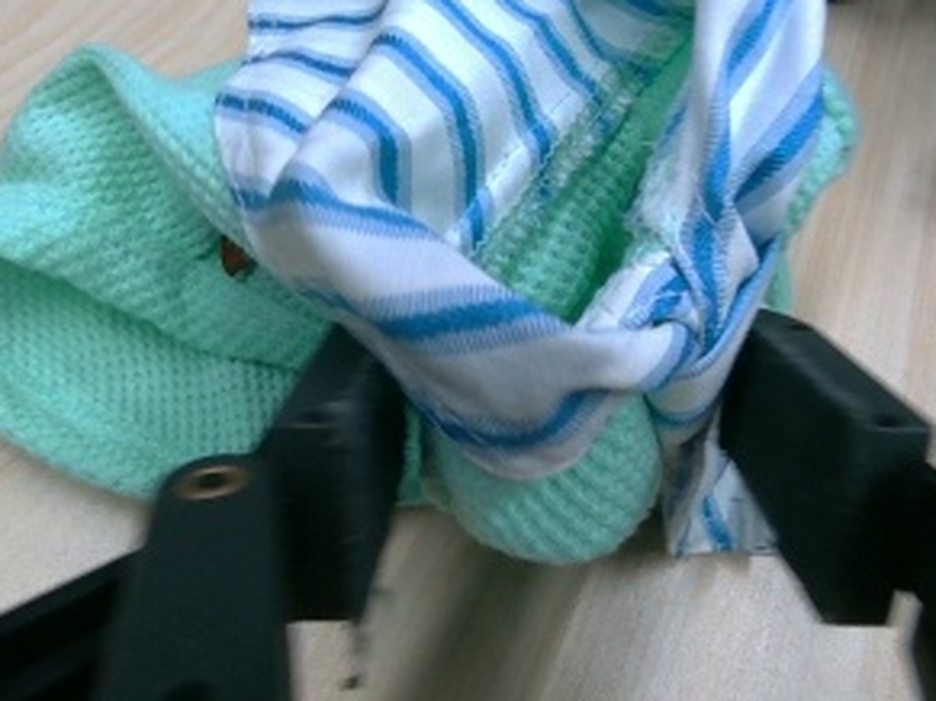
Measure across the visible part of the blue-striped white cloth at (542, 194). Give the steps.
Actual span ≈ 7.2 cm
Opposite edges: (215, 123), (777, 246)
Span in the image = √((777 - 215)² + (246 - 123)²) = 575 px
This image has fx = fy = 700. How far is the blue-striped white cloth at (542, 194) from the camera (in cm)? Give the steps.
Depth = focal length · actual span / span in the image = 700 · 7.2 / 575 = 8.8 cm
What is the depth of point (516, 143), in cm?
8.8
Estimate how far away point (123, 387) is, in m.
0.127
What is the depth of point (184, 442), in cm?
12.1
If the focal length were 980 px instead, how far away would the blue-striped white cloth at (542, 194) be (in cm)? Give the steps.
Depth = focal length · actual span / span in the image = 980 · 7.2 / 575 = 12.3 cm
